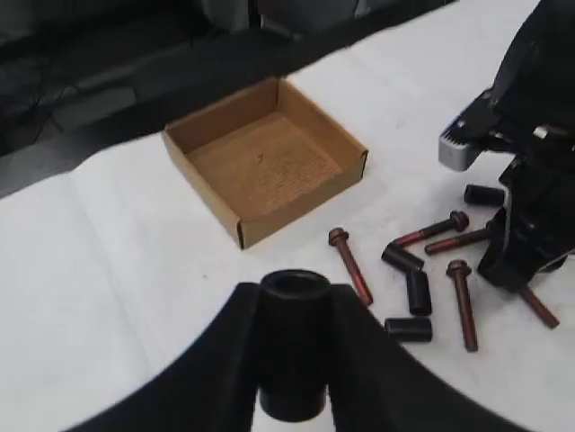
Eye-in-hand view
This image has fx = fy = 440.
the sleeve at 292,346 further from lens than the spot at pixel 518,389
no
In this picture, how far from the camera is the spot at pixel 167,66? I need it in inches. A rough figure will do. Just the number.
46
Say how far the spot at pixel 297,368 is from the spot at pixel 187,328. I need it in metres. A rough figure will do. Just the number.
0.28
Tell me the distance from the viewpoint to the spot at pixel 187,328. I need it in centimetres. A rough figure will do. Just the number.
36
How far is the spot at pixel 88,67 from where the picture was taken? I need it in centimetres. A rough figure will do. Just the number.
185
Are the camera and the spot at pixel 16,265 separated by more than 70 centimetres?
no
